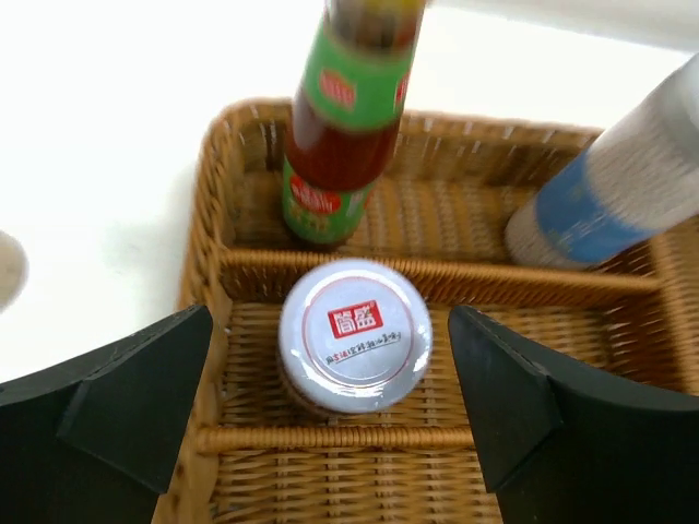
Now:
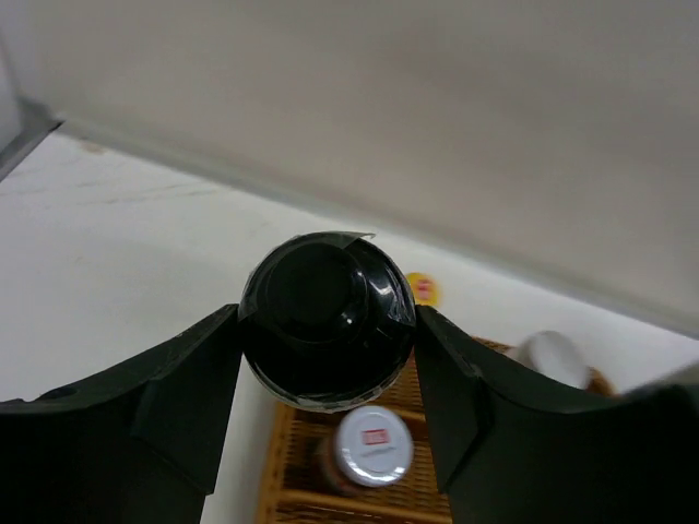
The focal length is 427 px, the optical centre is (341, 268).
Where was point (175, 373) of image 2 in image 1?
on the gripper
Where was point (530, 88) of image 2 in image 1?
out of view
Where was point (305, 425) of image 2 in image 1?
[265, 308]
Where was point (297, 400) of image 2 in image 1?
moved
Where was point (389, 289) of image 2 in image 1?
moved
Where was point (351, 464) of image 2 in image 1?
[309, 379]
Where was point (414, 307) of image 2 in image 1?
on the gripper
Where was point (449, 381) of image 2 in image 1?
on the gripper
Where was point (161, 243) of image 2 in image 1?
out of view
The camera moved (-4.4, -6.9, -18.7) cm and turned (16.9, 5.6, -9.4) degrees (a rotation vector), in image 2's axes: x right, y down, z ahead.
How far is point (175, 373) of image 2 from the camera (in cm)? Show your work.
In image 1: it moves with the camera, so can't triangulate
Depth ≈ 9.1 cm
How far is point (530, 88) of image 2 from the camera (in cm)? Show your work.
In image 1: out of view, so can't triangulate
Depth ≈ 46.2 cm
